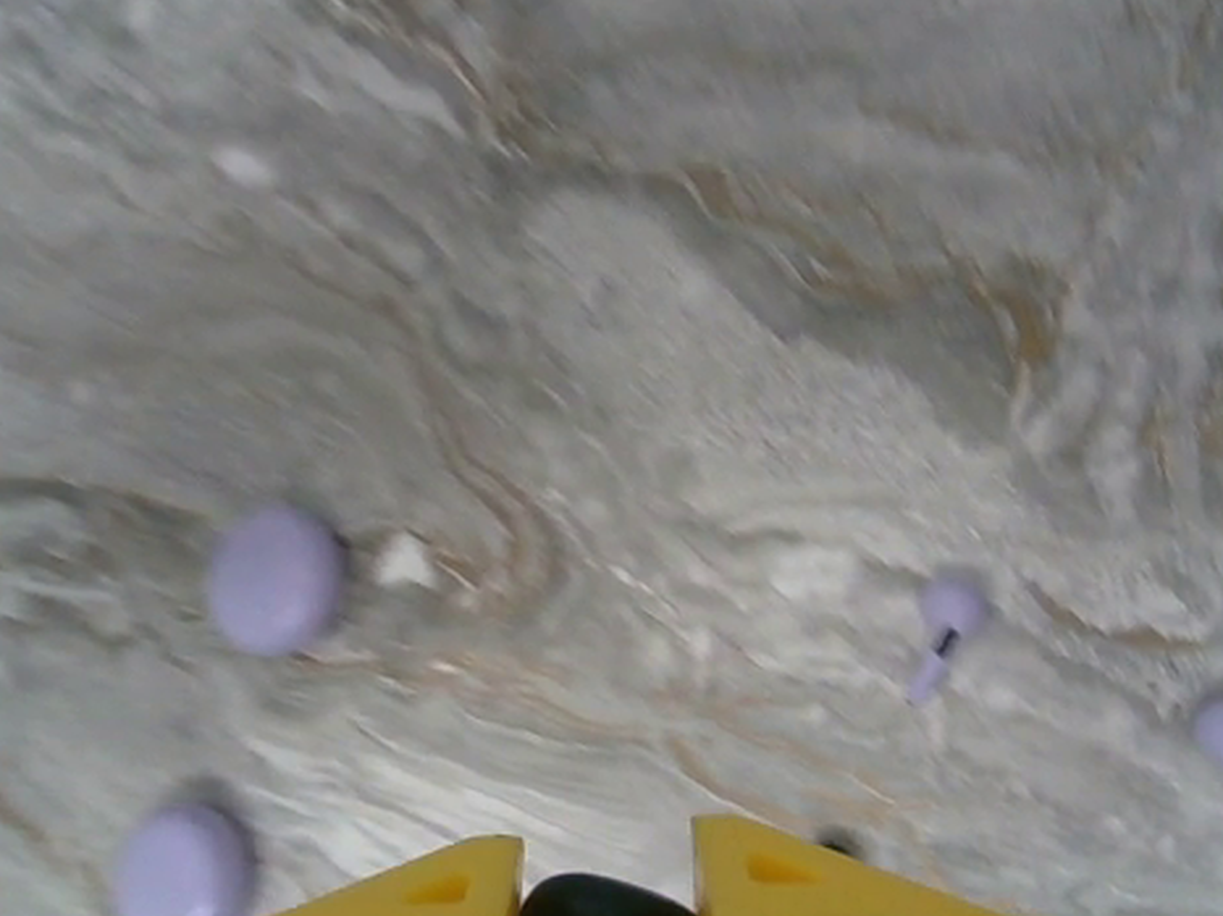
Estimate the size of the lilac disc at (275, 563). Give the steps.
Actual size: about 4.8 cm
Endpoints: (275, 507), (275, 654)
Size in pixels = 654 - 507 = 147 px
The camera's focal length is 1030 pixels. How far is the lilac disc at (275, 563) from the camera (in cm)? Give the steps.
Distance from the camera = focal length * actual size / size in pixels = 1030 * 4.8 / 147 = 33.6 cm
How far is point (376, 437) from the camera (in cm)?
34.9
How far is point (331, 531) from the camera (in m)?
0.350
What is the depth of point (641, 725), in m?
0.292
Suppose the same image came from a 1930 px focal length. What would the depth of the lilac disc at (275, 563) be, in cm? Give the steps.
Distance from the camera = focal length * actual size / size in pixels = 1930 * 4.8 / 147 = 63.0 cm
